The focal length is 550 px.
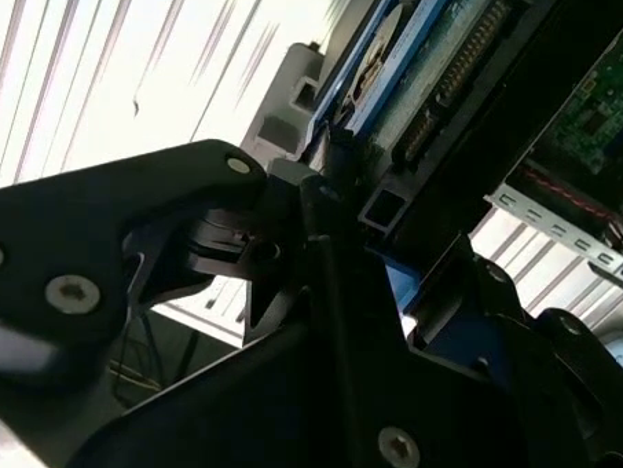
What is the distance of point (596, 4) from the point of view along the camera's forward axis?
0.10 meters

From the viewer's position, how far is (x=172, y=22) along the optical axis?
0.48 meters

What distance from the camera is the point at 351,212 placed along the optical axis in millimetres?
113

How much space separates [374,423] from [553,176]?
0.33 m

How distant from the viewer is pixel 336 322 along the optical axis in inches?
3.18

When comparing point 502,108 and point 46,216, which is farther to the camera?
point 502,108

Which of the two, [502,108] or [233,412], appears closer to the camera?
[233,412]

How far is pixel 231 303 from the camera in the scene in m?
0.66

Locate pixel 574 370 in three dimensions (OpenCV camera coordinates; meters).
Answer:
(0.051, 0.027, 0.104)

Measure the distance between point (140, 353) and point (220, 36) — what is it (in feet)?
5.06

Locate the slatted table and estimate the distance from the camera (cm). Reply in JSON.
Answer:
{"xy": [50, 26], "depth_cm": 49.4}

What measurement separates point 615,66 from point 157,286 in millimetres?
475

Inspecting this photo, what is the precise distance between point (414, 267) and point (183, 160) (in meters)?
0.06

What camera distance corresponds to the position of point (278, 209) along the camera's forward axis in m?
0.11

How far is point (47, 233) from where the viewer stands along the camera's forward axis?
77 mm

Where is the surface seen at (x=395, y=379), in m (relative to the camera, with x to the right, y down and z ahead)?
(0.012, 0.020, 0.075)

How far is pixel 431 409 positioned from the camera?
73 millimetres

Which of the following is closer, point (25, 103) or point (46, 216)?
point (46, 216)
